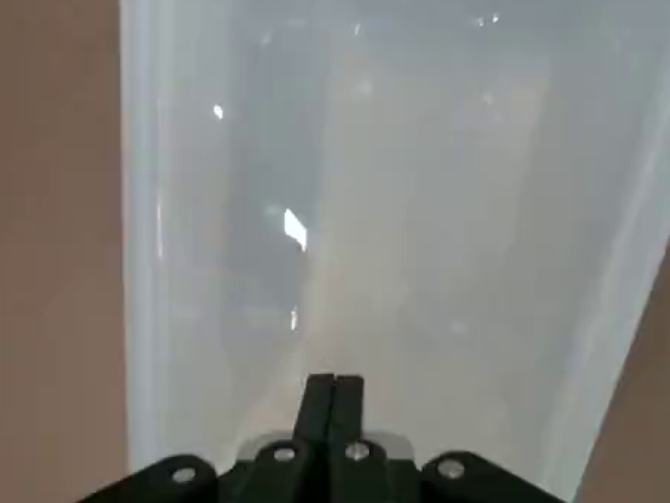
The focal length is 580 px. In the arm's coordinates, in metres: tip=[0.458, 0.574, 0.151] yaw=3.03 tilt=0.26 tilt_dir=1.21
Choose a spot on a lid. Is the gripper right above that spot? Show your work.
Lid: at (423, 76)
Where the gripper would land: (371, 215)
Offset right in the picture ≈ 0.024 m
Offset up in the picture ≈ 0.066 m
Picture right, in the arm's axes = (cos(yaw), sin(yaw)) = (cos(3.03), sin(3.03)) = (-0.994, 0.111)
Picture up, in the arm's axes = (-sin(yaw), cos(yaw)) = (-0.111, -0.994)
Move = offset right × picture right + offset up × picture up = 0.024 × (-0.994, 0.111) + 0.066 × (-0.111, -0.994) = (-0.031, -0.063) m
Target = tip + move = (0.458, 0.574) + (-0.031, -0.063) = (0.427, 0.511) m
Length of the move = √((-0.031)² + (-0.063)²) = 0.070 m
Lined up (within 0.02 m)? 0.070 ≥ 0.02, so no
